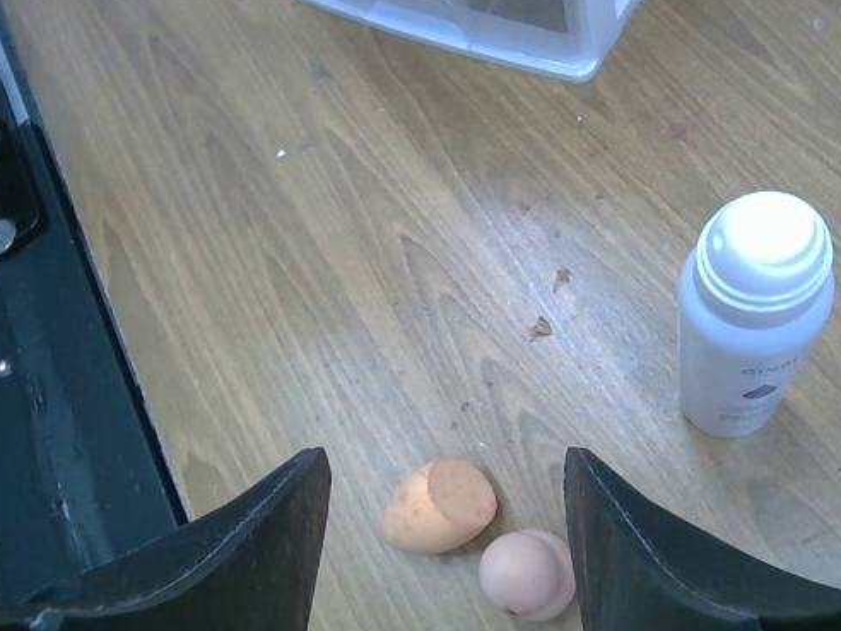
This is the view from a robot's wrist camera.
**Question:** Suppose someone rolled the peach egg-shaped sponge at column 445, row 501 directly at the white bottle at column 758, row 279. Would it head toward the left or right of the photo?
**Answer:** right

**Question:** If the camera focused exactly on the peach egg-shaped sponge, would the white bottle at column 758, row 279 be blurred because it lies behind the focus or in front of the focus?
**Answer:** in front of the focus

**Question:** Would pulling the white bottle at column 758, row 279 to the right bring it closer to the centre of the photo?
**Answer:** no

**Question:** Starting at the camera, which would the arm touch after the longer straight move, the peach egg-shaped sponge or the white bottle at column 758, row 279?
**Answer:** the peach egg-shaped sponge

**Question:** If you swept your eyes down from the top edge of the picture, which of the white bottle at column 758, row 279 or the peach egg-shaped sponge would you come to first?
**Answer:** the white bottle

